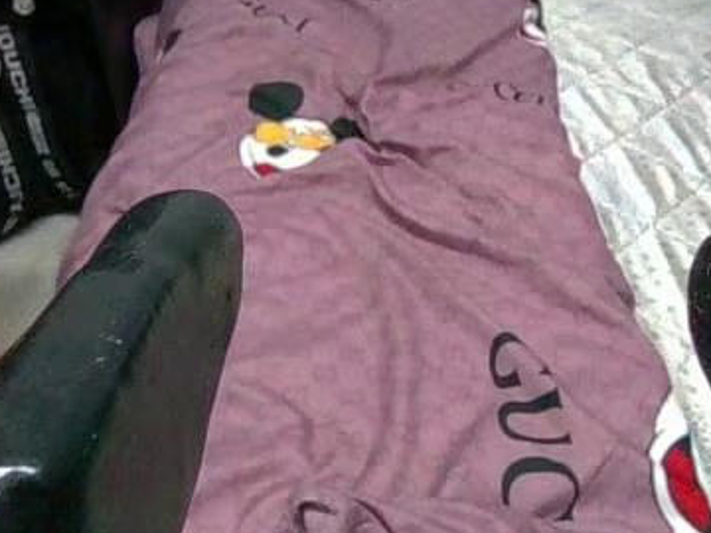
Tell me whether the surface at <429, 58> is closer to the camera than the surface at <42, 344>. (Y/N) N
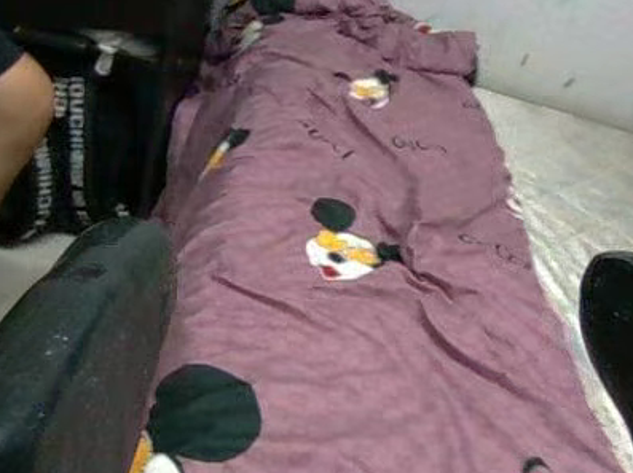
Tell me whether the surface at <278, 195> is closer to the camera than the surface at <295, 343>. (Y/N) N
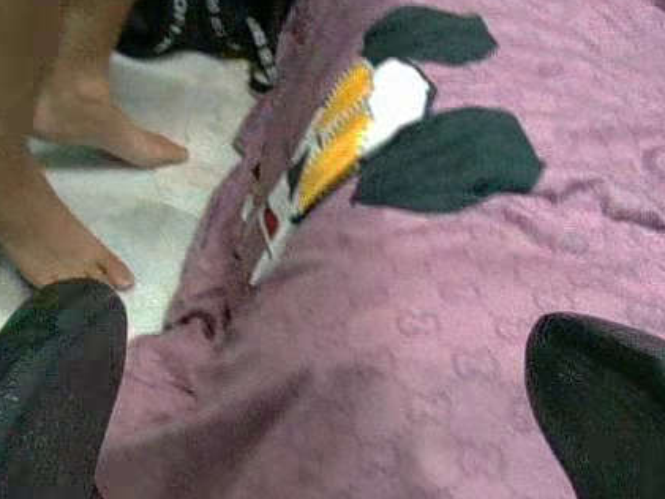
Tell me whether the surface at <492, 278> is closer to the camera than the surface at <277, 191>. (Y/N) Y
